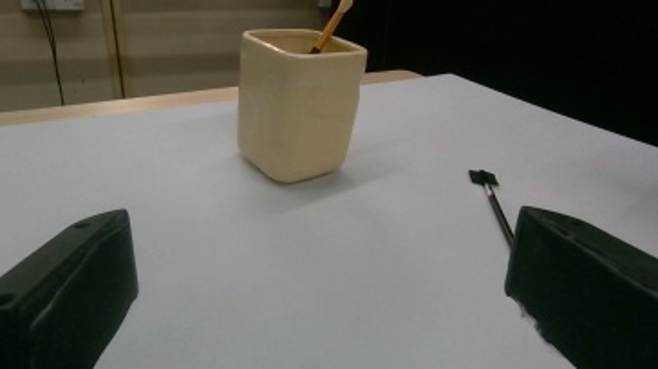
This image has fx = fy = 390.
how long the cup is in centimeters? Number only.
14.0

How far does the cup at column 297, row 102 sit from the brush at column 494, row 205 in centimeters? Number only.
19.7

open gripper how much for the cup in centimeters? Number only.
9.8

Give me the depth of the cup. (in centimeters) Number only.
28.8

